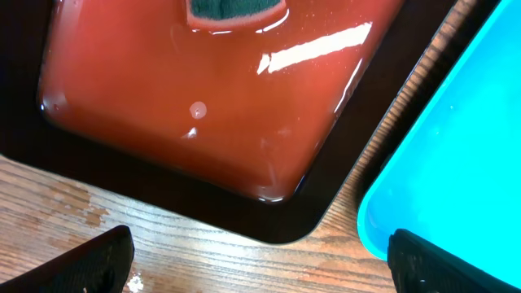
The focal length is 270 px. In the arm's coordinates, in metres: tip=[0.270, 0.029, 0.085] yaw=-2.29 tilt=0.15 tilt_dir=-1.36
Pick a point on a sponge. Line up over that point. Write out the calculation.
Sponge: pixel (212, 15)
Where the gripper would land: (248, 153)
Gap right in the picture ≈ -0.019 m
Gap up in the picture ≈ 0.082 m
Picture right, in the arm's axes = (cos(yaw), sin(yaw)) = (cos(-2.29), sin(-2.29)) = (-0.659, -0.752)
Picture up, in the arm's axes = (-sin(yaw), cos(yaw)) = (0.752, -0.659)
Move = gap right * picture right + gap up * picture up = -0.019 * (-0.659, -0.752) + 0.082 * (0.752, -0.659) = (0.074, -0.040) m
Target = tip + move = (0.270, 0.029) + (0.074, -0.040) = (0.344, -0.011) m
Distance to move = sqrt(0.074^2 + (-0.040)^2) = 0.084 m
Lined up before the move (within 0.02 m)? 0.084 >= 0.02, so no
